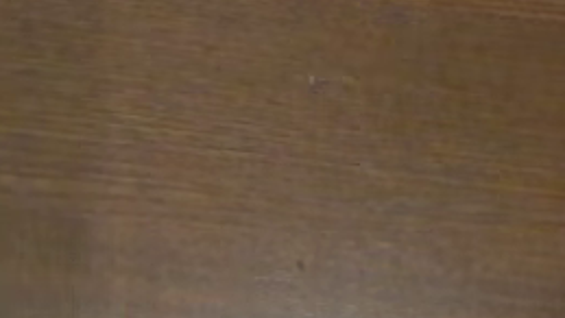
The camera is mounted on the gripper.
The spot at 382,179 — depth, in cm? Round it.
Roughly 32 cm.
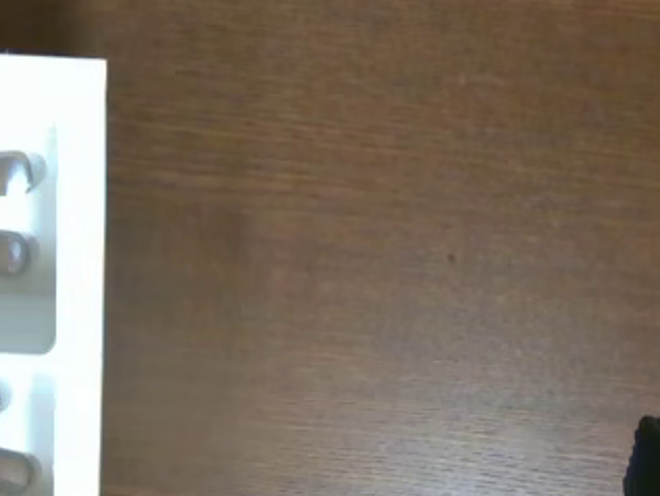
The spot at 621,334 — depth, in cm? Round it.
Roughly 32 cm.
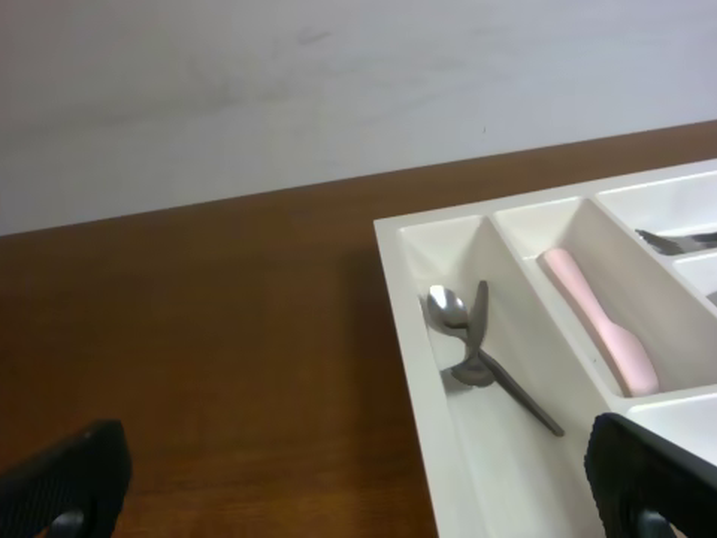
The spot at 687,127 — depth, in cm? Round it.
Roughly 57 cm.
